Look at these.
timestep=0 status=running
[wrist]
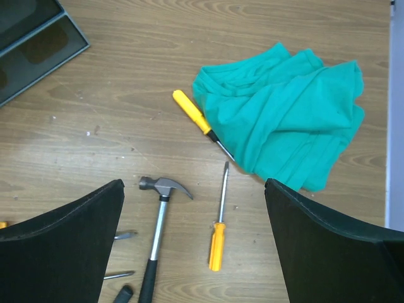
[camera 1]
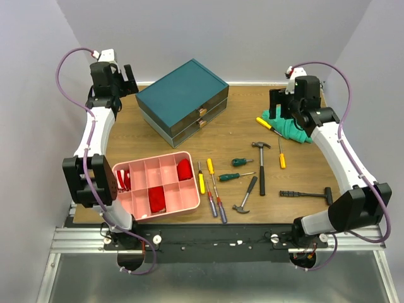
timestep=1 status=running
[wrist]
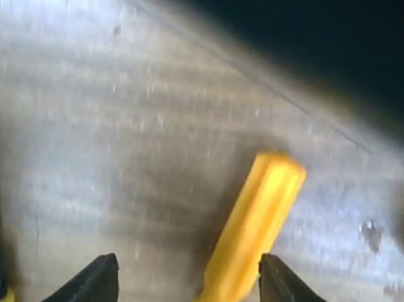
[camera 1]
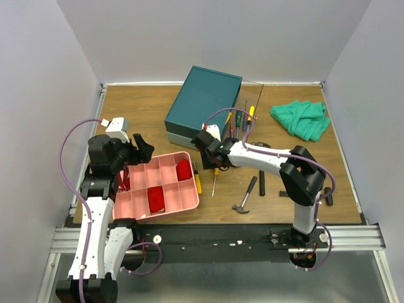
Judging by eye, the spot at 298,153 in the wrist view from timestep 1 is 17.5 centimeters from the camera.
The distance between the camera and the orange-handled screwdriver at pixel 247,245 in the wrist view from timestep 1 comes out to 16.6 centimeters.
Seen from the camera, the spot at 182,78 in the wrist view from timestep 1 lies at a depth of 16.9 centimeters.
